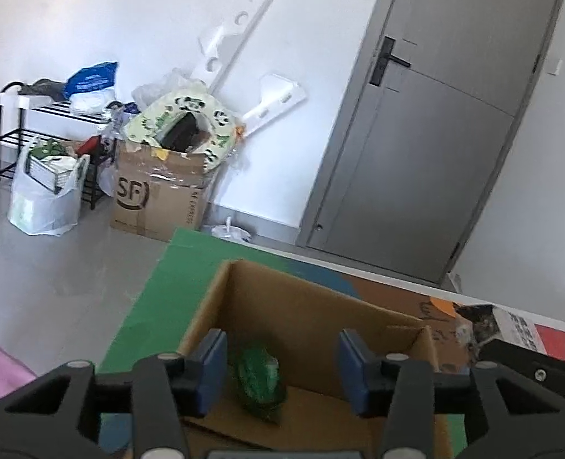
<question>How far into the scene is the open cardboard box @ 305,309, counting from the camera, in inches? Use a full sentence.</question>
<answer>The camera is separated from the open cardboard box @ 305,309 by 11.7 inches.</answer>
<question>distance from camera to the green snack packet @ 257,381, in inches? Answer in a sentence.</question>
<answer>The camera's distance to the green snack packet @ 257,381 comes out to 11.3 inches.</answer>
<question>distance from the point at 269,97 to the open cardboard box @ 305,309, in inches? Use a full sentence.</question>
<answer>The straight-line distance between the point at 269,97 and the open cardboard box @ 305,309 is 62.5 inches.</answer>
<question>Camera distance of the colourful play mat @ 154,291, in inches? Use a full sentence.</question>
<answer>The estimated depth of the colourful play mat @ 154,291 from the camera is 15.7 inches.</answer>
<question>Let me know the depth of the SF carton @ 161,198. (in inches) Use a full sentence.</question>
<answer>In this image, the depth of the SF carton @ 161,198 is roughly 66.8 inches.</answer>
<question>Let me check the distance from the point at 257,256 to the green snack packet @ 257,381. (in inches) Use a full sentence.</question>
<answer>Taking depth into account, the point at 257,256 and the green snack packet @ 257,381 are 9.8 inches apart.</answer>
